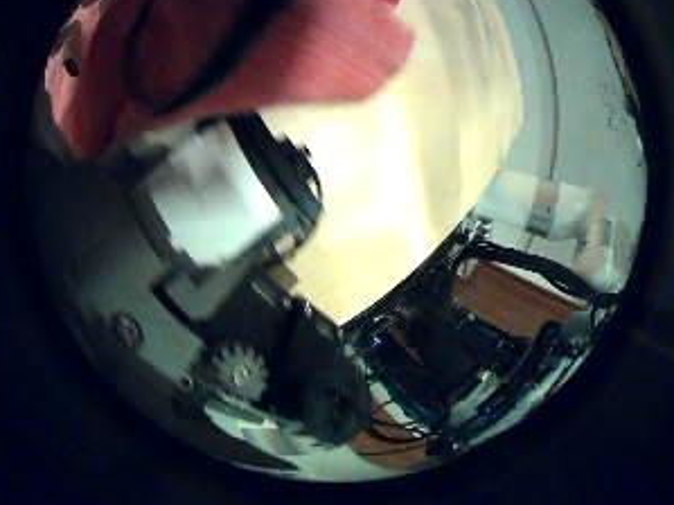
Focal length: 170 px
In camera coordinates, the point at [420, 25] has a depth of 0.035m.
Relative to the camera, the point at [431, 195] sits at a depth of 0.124m.
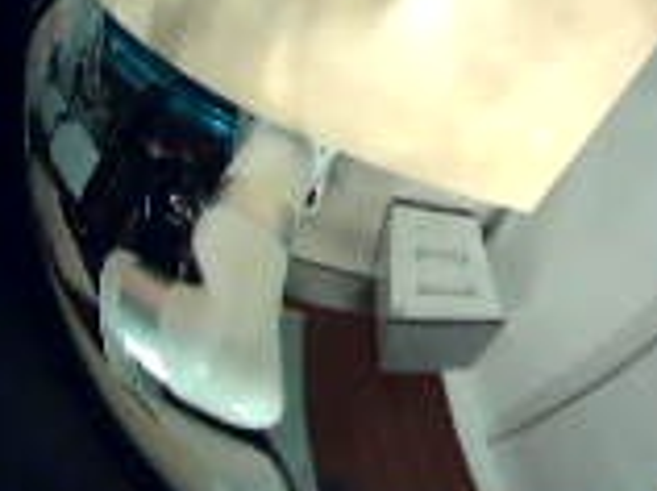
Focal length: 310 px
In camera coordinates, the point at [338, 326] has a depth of 1.675m.
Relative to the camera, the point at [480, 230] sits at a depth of 1.246m.
